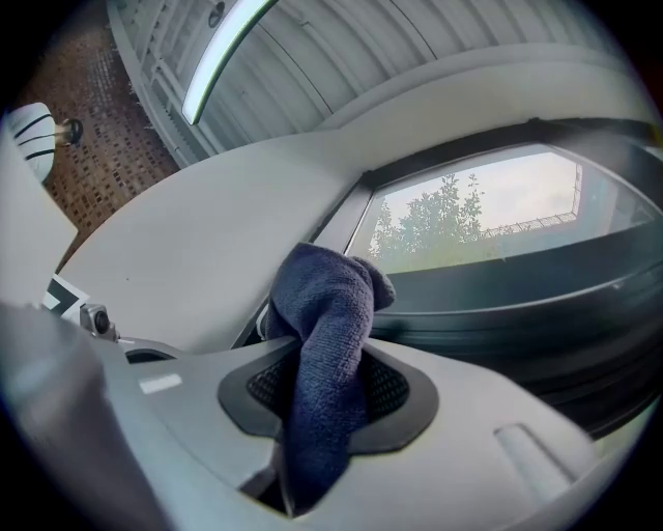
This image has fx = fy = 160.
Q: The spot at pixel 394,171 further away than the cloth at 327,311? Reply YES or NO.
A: YES
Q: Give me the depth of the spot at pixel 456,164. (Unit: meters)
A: Maybe 0.538 m.
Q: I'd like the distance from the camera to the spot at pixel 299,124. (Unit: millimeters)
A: It's about 921 mm away.
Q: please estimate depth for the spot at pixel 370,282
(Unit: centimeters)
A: Somewhere near 9.9 cm.
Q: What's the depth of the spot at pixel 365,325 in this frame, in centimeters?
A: Close to 8.2 cm.
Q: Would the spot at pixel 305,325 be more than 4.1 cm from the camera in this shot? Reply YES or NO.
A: YES
